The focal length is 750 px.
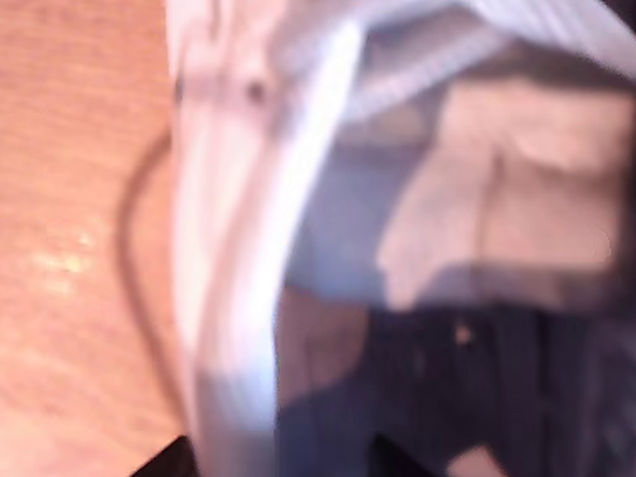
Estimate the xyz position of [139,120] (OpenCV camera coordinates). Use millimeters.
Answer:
(-42, -28, 180)

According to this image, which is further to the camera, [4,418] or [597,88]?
[4,418]

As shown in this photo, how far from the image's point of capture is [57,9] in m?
0.177

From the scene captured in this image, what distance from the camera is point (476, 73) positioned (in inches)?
6.05

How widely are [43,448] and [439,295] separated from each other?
11.1cm

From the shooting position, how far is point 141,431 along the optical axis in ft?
0.621

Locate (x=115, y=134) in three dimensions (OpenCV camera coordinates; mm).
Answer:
(-49, -25, 180)

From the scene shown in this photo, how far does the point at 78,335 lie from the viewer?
186 mm

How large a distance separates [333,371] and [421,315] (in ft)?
0.075

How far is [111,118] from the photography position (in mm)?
180

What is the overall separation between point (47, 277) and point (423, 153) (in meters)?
0.097

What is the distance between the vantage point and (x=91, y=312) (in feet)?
0.609

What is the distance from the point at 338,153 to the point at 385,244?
0.070ft

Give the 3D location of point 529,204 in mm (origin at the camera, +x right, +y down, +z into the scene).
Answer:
(43, -7, 157)

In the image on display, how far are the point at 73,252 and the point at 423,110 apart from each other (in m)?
0.091

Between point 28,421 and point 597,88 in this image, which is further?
point 28,421

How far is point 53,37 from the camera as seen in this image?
0.584 feet

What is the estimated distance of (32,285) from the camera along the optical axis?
0.185 m

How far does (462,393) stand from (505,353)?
0.041 ft

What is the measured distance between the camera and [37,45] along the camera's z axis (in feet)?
0.585
